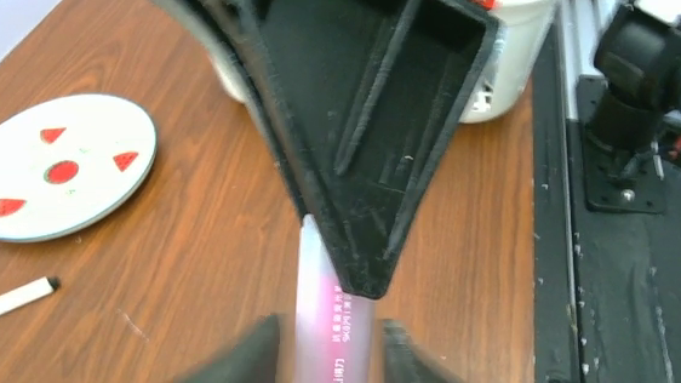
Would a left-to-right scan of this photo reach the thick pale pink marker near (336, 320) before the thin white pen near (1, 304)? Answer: No
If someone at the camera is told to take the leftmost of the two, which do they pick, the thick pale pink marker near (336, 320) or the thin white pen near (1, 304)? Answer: The thin white pen
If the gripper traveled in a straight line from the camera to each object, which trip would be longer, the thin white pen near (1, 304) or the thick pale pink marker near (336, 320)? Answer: The thin white pen
